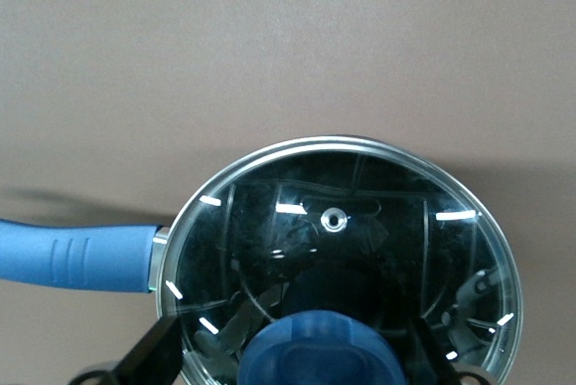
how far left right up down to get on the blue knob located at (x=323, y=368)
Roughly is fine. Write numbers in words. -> One centimetre right, zero centimetres down.
